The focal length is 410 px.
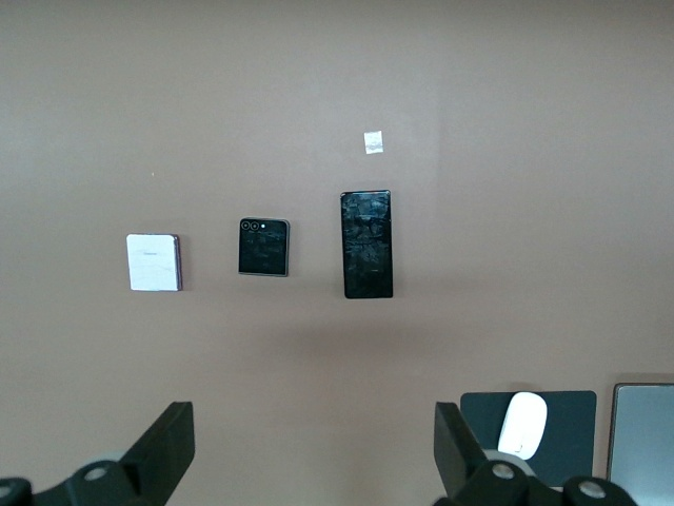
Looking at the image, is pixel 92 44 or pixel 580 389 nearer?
pixel 92 44

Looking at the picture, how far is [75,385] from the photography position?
0.66m

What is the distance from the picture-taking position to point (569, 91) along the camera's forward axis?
0.55 m

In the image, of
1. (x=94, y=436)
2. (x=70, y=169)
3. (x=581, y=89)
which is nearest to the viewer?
(x=581, y=89)

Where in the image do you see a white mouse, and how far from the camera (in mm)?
(523, 424), 618 mm

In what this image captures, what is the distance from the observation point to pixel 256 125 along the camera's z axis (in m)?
0.58

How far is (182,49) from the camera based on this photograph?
56.7 cm

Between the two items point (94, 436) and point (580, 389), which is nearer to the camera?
point (580, 389)

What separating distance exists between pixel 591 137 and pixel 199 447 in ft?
2.50

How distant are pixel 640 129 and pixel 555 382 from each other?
0.38m

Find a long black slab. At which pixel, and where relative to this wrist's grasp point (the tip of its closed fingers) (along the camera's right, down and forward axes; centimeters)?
(368, 244), offset (5.1, -8.2, 43.1)

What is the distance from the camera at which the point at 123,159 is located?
0.60m

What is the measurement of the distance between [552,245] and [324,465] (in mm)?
494

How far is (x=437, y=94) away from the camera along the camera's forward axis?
0.56 meters

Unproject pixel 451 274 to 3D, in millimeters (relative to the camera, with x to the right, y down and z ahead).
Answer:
(164, 25, 603)

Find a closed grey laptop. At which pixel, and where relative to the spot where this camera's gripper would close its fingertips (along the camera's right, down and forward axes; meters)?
(643, 442), offset (0.478, 0.222, 0.460)

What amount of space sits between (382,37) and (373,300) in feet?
1.21

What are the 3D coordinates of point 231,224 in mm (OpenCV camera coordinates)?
(-163, -50, 609)

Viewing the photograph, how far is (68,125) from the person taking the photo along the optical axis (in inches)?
23.35

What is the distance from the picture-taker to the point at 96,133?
0.59 metres
